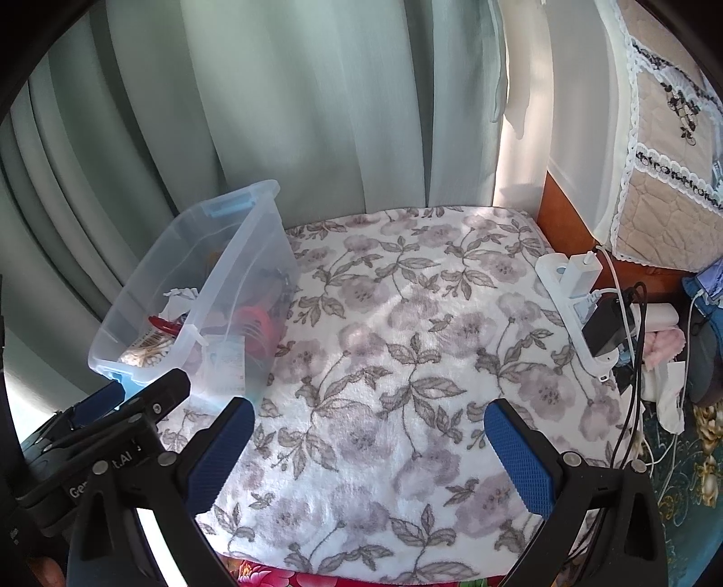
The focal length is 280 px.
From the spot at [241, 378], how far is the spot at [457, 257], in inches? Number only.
13.7
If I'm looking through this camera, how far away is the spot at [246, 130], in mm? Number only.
346
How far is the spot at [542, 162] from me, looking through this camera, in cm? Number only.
38.3
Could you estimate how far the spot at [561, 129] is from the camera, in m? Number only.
0.266
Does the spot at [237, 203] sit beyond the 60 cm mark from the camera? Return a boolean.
false
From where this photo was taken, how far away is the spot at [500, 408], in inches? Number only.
3.7
